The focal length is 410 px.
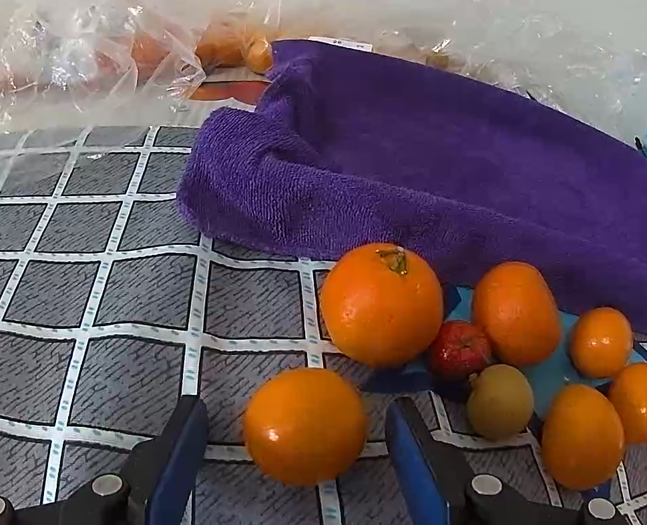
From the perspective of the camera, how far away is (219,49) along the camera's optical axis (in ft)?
1.081

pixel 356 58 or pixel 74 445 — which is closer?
pixel 74 445

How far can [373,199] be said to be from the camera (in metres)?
0.154

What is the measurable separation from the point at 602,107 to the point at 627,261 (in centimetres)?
33.9

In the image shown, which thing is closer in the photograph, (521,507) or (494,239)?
(521,507)

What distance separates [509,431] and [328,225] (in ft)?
0.336

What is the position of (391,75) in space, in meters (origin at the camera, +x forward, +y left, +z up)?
(0.296, -0.054, 0.147)

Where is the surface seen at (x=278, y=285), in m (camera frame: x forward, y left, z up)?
(0.160, 0.017, -0.009)

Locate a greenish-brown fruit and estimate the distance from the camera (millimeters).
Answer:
(501, 400), 120 millimeters

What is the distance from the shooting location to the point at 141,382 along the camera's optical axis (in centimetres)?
11.7

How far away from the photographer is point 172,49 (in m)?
0.228

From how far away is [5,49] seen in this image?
0.200 m

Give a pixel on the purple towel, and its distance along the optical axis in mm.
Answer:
[471, 185], 233 mm

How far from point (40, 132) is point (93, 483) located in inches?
8.74

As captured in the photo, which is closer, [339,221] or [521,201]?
[339,221]

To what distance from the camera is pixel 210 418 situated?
0.114m

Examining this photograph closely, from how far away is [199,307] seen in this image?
0.463 feet

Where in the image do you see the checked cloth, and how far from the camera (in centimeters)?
(37, 305), 13.1 centimeters

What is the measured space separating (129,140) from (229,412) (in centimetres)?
16.8

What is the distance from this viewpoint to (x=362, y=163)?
0.739ft
